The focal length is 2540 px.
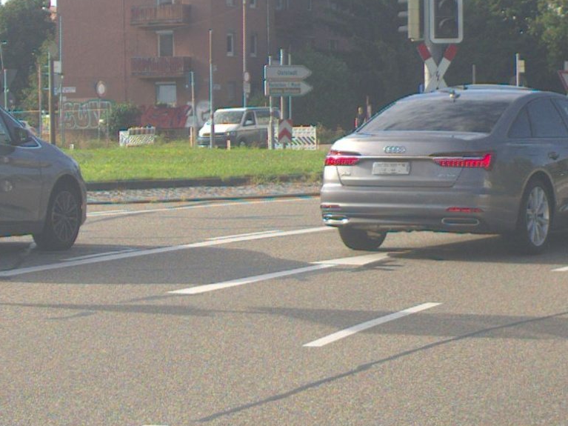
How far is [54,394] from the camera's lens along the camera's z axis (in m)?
12.7

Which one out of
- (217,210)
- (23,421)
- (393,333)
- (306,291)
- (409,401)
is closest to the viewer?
(23,421)

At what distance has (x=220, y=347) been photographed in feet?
49.2

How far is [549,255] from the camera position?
22157 millimetres

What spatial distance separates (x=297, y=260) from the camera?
70.8 feet

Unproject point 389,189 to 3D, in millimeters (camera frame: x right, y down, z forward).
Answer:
(905, -205, 21803)

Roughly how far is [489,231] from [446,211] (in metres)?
0.92

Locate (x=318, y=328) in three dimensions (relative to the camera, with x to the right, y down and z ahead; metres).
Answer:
(0.22, 0.73, 16.29)

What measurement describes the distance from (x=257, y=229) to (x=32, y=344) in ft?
34.7

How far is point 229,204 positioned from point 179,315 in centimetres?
1290

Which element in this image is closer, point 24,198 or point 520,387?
point 520,387

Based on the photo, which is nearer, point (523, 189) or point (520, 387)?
point (520, 387)

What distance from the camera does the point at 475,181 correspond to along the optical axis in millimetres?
21384

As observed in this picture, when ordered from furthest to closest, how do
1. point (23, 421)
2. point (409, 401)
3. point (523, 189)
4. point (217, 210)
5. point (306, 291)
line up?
point (217, 210) > point (523, 189) > point (306, 291) > point (409, 401) > point (23, 421)

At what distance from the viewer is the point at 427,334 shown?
1592 centimetres

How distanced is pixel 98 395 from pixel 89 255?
9.63m

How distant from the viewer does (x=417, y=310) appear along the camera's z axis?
17.4 meters

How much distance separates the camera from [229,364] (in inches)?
560

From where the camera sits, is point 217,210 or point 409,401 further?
point 217,210

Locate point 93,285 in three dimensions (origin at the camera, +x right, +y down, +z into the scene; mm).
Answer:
(-1438, 545, 19151)

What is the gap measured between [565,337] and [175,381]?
129 inches

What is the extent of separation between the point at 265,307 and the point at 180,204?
12.6 metres

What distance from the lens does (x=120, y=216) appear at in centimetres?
2763
